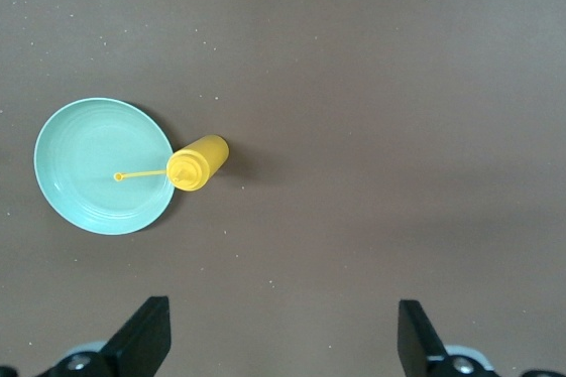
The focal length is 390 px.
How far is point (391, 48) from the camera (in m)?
0.548
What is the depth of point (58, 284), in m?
0.609
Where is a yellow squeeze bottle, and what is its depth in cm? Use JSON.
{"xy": [193, 164], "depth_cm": 42.1}
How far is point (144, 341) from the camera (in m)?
0.127
